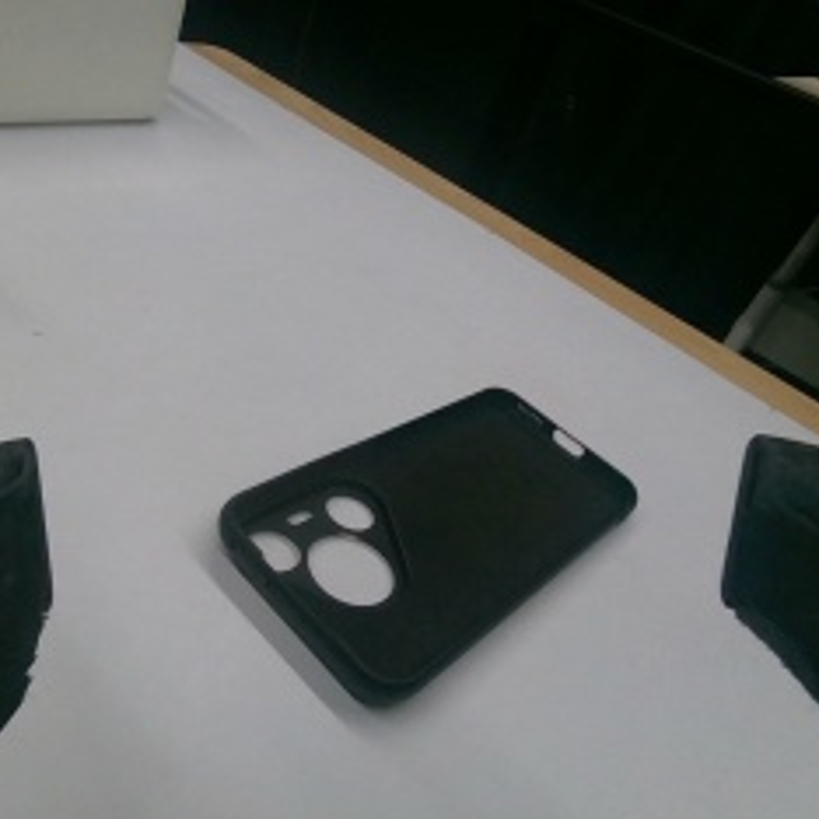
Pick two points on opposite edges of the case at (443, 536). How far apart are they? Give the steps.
Physical span ≈ 8.0 cm
Edges: (365, 442), (506, 612)
Apparent span = √((506 - 365)² + (612 - 442)²) = 221 px
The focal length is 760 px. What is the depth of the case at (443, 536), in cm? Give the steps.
Distance = focal length · physical span / apparent span = 760 · 8.0 / 221 = 27.5 cm
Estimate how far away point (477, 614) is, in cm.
23.5
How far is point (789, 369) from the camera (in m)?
1.602
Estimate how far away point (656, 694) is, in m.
0.233
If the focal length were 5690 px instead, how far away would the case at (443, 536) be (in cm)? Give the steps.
Distance = focal length · physical span / apparent span = 5690 · 8.0 / 221 = 206.0 cm
